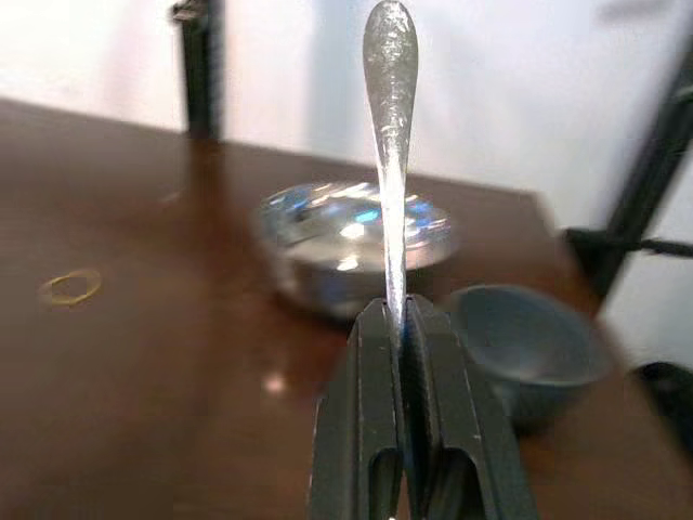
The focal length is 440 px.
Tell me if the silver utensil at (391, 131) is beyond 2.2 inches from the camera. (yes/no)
yes

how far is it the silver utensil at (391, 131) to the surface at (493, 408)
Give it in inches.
approx. 2.9 inches

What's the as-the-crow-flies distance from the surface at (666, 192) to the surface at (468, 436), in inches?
approx. 34.2 inches

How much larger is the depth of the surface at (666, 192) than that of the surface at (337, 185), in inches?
approx. 13.6 inches

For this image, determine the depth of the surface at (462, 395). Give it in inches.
approx. 2.9 inches

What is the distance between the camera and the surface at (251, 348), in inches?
approx. 11.6 inches

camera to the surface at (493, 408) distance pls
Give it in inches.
approx. 2.8 inches

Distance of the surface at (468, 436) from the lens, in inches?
approx. 2.6 inches

